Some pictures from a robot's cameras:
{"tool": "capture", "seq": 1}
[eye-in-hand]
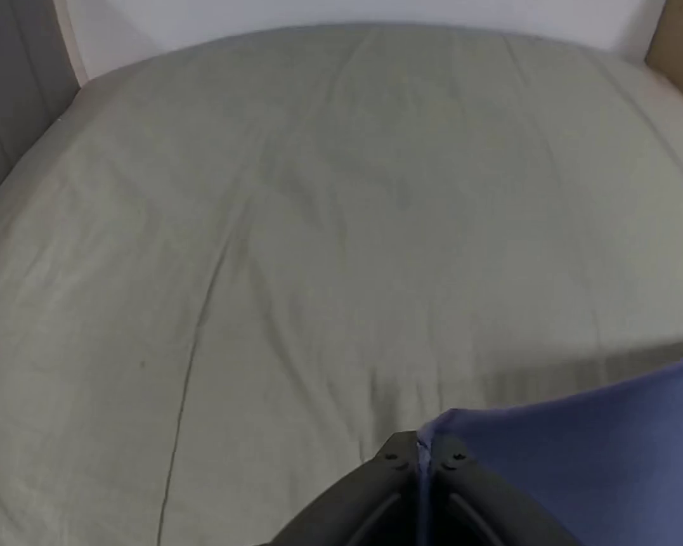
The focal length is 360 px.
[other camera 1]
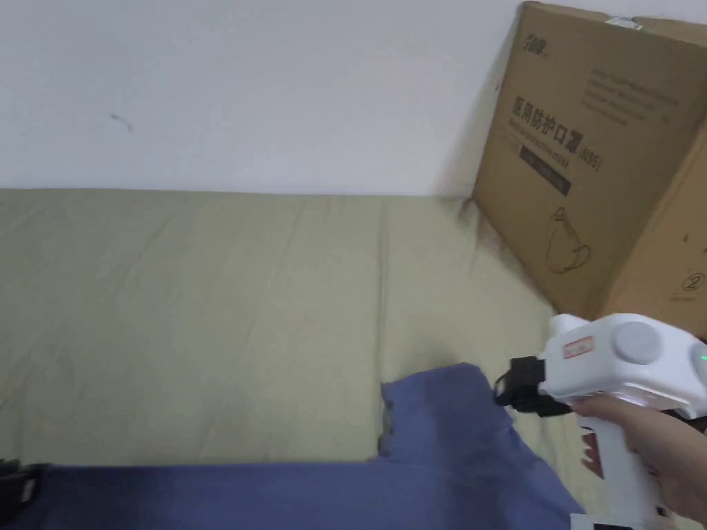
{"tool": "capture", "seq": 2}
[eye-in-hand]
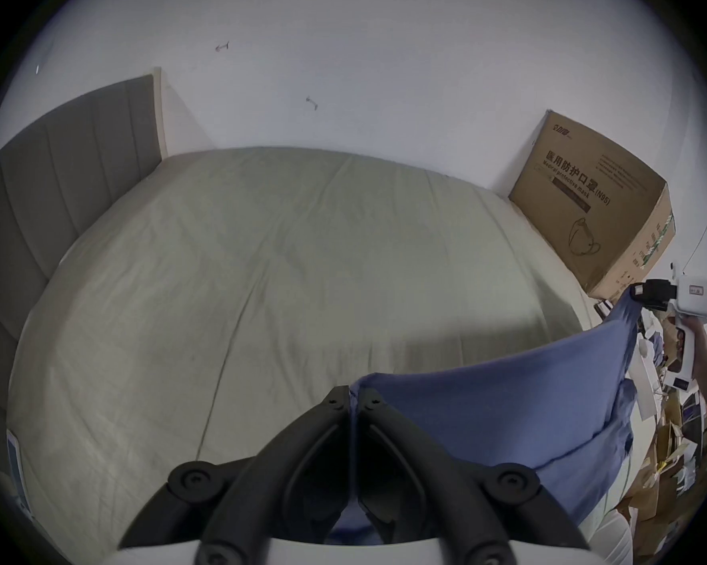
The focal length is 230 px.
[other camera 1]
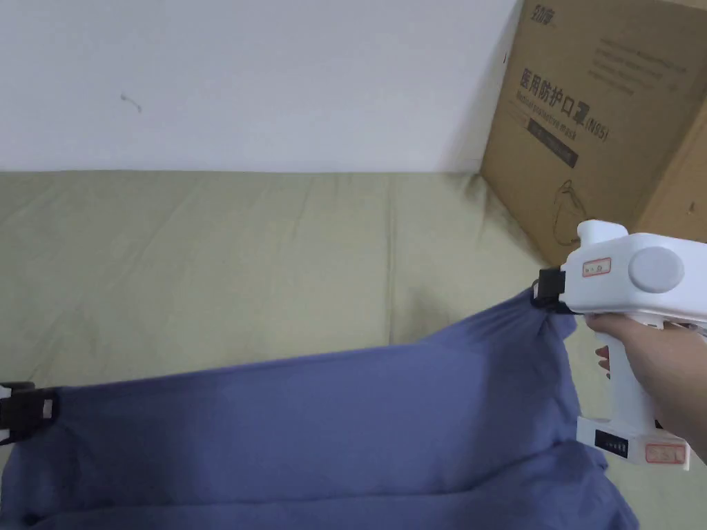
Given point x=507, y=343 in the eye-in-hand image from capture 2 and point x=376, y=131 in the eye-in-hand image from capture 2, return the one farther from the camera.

point x=376, y=131 in the eye-in-hand image from capture 2

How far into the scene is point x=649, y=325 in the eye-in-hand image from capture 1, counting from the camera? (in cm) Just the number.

19.4

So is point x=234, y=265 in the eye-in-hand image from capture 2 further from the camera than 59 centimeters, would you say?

no

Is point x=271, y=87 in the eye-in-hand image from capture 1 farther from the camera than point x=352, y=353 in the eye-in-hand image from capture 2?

yes

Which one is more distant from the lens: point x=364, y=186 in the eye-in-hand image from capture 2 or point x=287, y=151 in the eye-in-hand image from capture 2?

point x=287, y=151 in the eye-in-hand image from capture 2

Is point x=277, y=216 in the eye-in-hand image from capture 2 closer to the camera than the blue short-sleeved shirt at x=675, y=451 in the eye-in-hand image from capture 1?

no

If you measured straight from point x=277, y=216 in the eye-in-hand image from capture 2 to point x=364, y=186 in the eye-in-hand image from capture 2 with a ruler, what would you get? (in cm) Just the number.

24.9

